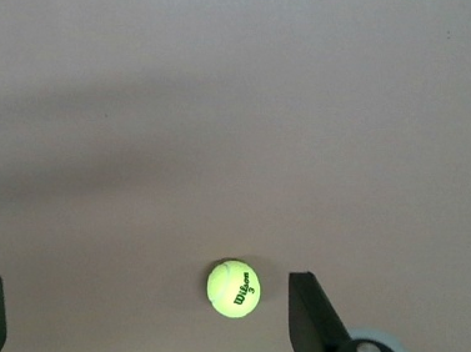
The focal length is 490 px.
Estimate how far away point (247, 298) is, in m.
0.602
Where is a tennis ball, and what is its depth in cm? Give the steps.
Location: (234, 288)
Opposite edges: (233, 260), (233, 317)
Span in the image = 317 - 260 = 57 px
Physical span ≈ 6.9 cm
Depth = focal length × physical span / span in the image = 490 × 6.9 / 57 = 59.3 cm
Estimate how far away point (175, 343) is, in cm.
67.5
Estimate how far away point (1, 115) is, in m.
0.614
